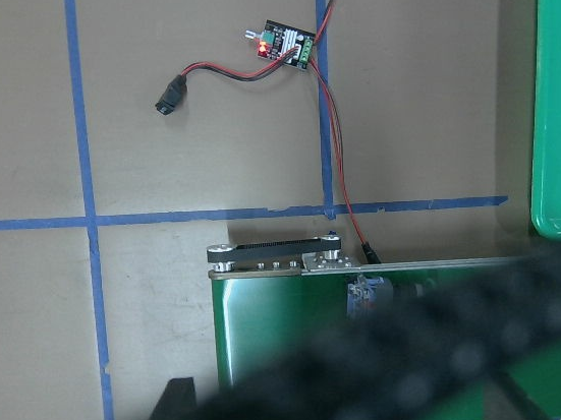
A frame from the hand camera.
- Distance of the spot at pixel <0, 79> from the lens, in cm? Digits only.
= 47
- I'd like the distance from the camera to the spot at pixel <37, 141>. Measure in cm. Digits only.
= 47
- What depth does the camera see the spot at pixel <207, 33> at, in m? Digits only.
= 0.46
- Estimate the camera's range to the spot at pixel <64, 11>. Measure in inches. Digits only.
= 18
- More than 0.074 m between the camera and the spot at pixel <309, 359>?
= yes
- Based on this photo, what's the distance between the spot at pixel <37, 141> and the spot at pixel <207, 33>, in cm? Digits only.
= 20
